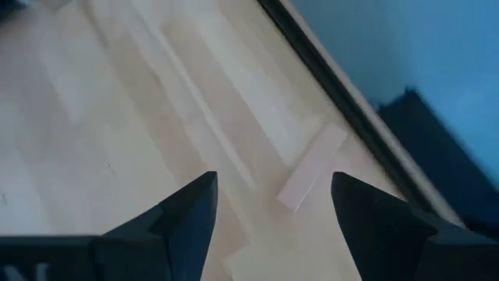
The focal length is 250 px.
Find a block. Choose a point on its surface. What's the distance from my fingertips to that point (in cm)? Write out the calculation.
Where the fingertips would meet: pixel (273, 184), depth ~ 10.9 cm
Block: pixel (313, 167), depth ~ 34.5 cm
Ahead = object depth - fingertip depth = 34.5 - 10.9 = 23.6 cm
Right of the fingertips ~ 7.6 cm
Down from the fingertips ~ 1.7 cm
Distance = sqrt(ahead**2 + right**2 + down**2) = sqrt(23.6**2 + 7.6**2 + 1.7**2) = 24.9 cm
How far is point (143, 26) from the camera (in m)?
0.395
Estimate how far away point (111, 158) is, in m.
0.371
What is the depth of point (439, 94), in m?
0.356
